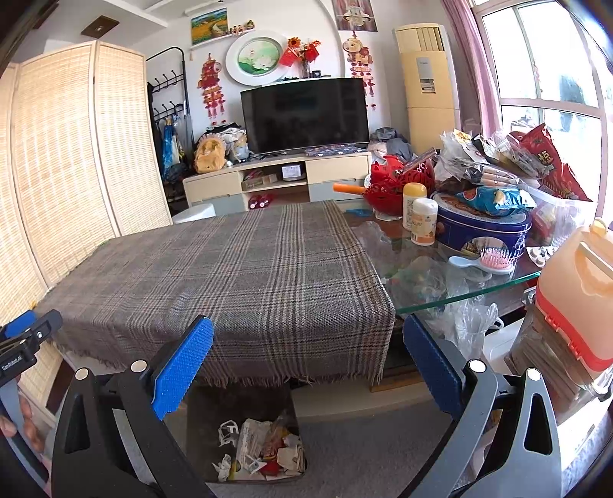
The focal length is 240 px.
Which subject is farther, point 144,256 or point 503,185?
point 144,256

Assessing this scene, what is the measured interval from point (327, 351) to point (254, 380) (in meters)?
0.143

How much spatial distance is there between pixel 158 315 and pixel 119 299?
0.147 m

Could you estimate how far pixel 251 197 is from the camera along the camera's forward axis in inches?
74.54

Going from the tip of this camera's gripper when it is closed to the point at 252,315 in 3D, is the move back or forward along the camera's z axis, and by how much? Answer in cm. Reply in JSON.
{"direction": "forward", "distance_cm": 17.2}

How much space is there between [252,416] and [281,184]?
1.601 m

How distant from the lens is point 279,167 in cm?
182.8

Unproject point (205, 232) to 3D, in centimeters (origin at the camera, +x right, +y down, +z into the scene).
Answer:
(-28.6, -5.5, 62.6)

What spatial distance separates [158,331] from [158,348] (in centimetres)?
4.1

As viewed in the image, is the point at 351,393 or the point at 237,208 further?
the point at 237,208

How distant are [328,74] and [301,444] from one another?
7.990ft

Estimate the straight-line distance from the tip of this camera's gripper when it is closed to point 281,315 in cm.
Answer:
17.7

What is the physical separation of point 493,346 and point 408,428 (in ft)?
0.946

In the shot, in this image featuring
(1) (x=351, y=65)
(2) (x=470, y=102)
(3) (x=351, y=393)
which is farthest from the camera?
(1) (x=351, y=65)

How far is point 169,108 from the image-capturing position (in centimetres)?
175.3

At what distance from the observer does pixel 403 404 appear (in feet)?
1.500

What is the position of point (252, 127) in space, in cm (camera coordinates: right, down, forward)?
(-47.8, -109.4, 183.6)

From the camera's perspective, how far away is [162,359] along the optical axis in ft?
0.231

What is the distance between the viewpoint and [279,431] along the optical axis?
369 millimetres

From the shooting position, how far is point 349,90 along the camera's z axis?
1674mm

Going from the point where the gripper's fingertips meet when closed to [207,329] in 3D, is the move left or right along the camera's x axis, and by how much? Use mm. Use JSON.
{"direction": "left", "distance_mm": 50}

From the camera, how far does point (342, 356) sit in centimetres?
30.8

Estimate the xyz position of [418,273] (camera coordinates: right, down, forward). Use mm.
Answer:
(180, 35, 348)

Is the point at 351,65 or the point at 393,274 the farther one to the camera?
the point at 351,65

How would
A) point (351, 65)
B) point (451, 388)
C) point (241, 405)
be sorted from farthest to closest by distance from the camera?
point (351, 65), point (241, 405), point (451, 388)

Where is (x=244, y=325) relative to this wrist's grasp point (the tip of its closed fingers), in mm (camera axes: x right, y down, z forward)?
(-82, 59, 158)

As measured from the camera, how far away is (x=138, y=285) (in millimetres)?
401
